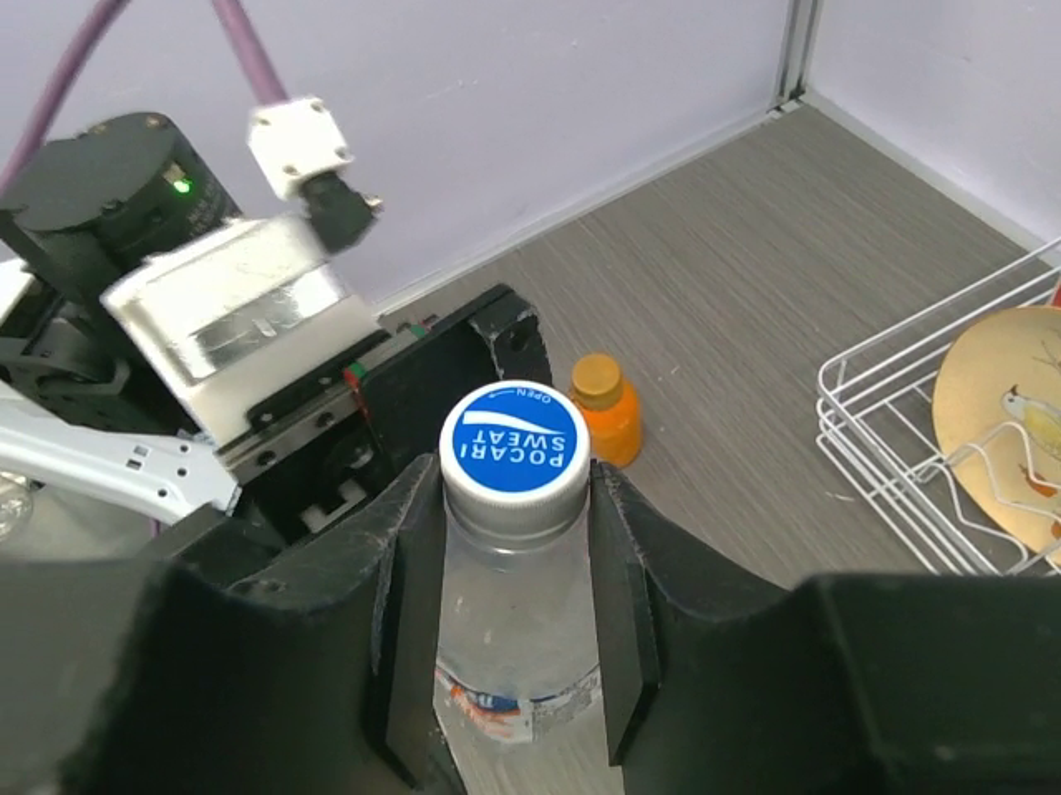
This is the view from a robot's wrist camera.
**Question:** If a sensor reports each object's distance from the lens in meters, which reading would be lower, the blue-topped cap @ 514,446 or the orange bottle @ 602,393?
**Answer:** the blue-topped cap

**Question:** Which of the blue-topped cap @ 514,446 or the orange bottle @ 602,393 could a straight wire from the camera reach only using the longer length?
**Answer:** the orange bottle

